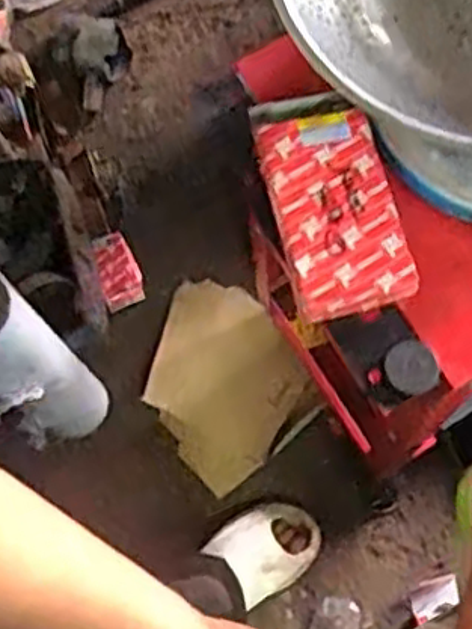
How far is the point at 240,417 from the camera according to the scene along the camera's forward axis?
137.1cm

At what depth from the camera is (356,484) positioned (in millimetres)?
1333

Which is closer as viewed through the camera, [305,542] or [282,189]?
[282,189]

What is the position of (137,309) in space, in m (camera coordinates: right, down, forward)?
(-0.163, -0.008, 1.500)

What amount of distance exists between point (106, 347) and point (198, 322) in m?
0.181

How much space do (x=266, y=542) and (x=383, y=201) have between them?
0.737 meters

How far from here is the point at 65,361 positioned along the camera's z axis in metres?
1.130

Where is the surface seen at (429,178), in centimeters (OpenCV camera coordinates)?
(14.7, -10.3, 64.8)

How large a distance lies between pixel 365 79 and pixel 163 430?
0.914 metres

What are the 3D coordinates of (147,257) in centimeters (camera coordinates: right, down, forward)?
(-14.8, -9.8, 149.7)

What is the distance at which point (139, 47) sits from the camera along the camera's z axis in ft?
5.473

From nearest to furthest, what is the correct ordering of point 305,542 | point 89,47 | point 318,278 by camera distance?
point 318,278, point 305,542, point 89,47

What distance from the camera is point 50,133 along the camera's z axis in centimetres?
156.3

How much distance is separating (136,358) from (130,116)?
445 millimetres

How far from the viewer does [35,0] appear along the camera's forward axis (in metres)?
1.662

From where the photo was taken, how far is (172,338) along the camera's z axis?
1.434 m

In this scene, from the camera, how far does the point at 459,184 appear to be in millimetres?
648

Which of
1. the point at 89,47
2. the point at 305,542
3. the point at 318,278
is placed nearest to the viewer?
the point at 318,278

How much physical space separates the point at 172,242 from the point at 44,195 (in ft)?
0.749

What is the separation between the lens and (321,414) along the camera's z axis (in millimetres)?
1339

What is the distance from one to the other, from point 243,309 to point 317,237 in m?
0.755

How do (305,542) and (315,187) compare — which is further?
(305,542)
